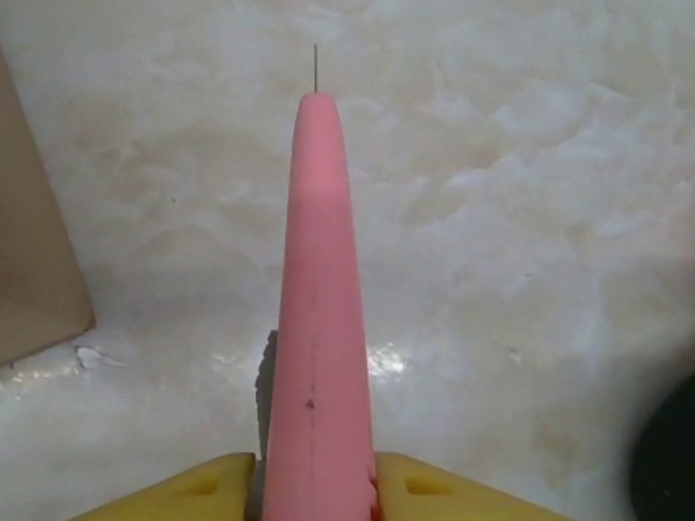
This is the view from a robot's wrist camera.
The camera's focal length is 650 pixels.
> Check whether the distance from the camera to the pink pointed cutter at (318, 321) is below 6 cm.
no
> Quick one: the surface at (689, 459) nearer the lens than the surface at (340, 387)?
no
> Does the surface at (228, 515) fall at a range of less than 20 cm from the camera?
yes
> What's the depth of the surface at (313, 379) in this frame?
about 8.5 cm
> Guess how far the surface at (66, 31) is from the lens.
about 21.8 cm
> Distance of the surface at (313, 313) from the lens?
about 9.3 cm
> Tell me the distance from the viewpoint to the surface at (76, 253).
about 20.9 cm
